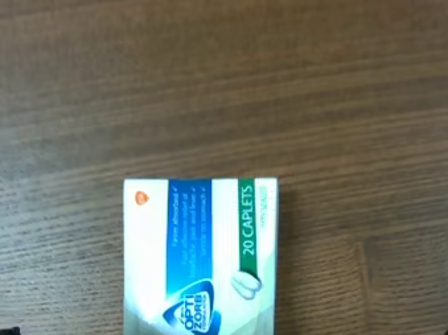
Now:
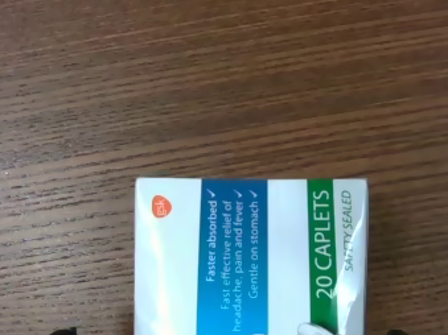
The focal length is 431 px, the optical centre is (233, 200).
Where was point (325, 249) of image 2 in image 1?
[249, 224]
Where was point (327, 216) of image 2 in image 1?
[250, 202]
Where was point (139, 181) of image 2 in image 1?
[126, 181]
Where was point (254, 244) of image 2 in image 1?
[203, 222]
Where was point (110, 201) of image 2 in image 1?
[103, 199]
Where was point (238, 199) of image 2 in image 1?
[193, 192]
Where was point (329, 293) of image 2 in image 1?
[252, 251]
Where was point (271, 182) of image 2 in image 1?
[214, 181]
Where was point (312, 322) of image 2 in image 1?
[241, 270]
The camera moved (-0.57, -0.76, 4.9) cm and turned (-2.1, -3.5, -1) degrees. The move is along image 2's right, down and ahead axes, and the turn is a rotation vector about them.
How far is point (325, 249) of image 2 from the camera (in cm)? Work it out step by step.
Same point in image 1: (249, 224)
Lens distortion: small
Corrected for the turn = (249, 224) rotated by (2.1, 3.5, 1) degrees = (275, 209)
Shift in x = 275 − 325 = -50 px
Pixels from centre = 275 − 233 = 42 px
Depth = (focal length × move right − pixels from centre × move ahead) ÷ shift = (431 × (-0.57) − 42 × 4.9) ÷ (-50) = (-245.67 − 205.8) ÷ (-50) = -451.47 ÷ (-50) = 9.0 cm
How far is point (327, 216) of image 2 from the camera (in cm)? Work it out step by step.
Same point in image 1: (250, 202)
Lens distortion: small
Corrected for the turn = (250, 202) rotated by (2.1, 3.5, 1) degrees = (277, 187)
Shift in x = 277 − 327 = -50 px
Pixels from centre = 277 − 233 = 44 px
Depth = (focal length × move right − pixels from centre × move ahead) ÷ shift = (431 × (-0.57) − 44 × 4.9) ÷ (-50) = (-245.67 − 215.6) ÷ (-50) = -461.27 ÷ (-50) = 9.2 cm
